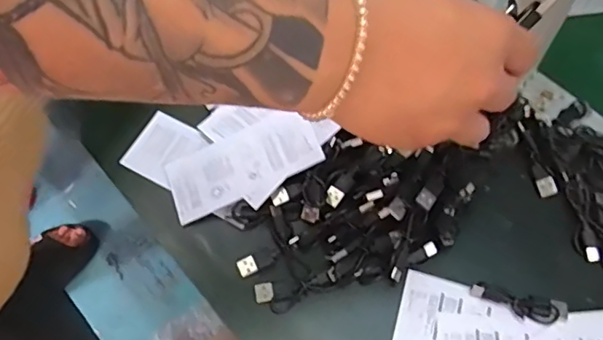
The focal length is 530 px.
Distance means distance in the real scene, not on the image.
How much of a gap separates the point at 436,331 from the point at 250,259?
0.138m

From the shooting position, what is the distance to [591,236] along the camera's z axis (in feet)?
1.255

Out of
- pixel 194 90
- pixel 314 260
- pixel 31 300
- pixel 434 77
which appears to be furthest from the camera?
pixel 31 300

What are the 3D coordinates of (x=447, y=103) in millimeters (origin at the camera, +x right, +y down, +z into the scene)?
(71, -32, 257)

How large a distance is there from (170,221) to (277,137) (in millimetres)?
104

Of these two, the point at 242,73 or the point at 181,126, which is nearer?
the point at 242,73

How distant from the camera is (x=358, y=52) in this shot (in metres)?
0.230

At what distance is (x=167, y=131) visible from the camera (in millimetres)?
440

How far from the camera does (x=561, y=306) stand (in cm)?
36.0

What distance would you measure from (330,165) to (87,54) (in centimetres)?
24.9

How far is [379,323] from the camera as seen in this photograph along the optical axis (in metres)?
0.364

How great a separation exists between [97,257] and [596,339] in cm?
104.3

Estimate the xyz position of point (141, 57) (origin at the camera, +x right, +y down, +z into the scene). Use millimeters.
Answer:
(-53, -37, 174)

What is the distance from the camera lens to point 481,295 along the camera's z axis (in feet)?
1.203

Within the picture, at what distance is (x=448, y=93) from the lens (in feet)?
0.831

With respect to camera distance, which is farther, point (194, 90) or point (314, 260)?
point (314, 260)

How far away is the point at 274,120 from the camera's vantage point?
0.417 m

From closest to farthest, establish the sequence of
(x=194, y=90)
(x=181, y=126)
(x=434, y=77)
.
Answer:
(x=194, y=90) < (x=434, y=77) < (x=181, y=126)

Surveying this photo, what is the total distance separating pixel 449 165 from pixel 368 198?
0.070 meters

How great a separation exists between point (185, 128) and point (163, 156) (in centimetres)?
2.9

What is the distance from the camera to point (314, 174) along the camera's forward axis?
39.1 cm

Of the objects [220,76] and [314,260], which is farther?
[314,260]

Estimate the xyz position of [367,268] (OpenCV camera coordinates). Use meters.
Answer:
(0.047, 0.070, 0.372)
